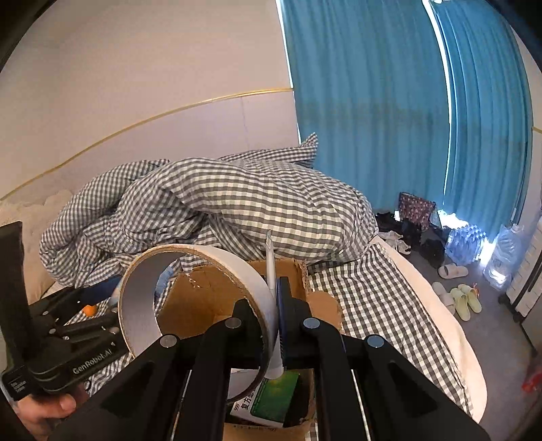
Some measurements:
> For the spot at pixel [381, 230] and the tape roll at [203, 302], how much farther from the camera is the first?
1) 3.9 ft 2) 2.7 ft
1) 3.9 ft
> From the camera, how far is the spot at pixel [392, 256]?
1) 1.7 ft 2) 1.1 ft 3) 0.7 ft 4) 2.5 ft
1) 1.7 ft
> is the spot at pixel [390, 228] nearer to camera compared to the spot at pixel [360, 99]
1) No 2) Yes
1) No
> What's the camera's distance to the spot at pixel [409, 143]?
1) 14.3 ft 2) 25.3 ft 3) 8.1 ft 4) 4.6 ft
4) 4.6 ft
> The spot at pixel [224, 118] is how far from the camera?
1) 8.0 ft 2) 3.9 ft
2) 3.9 ft
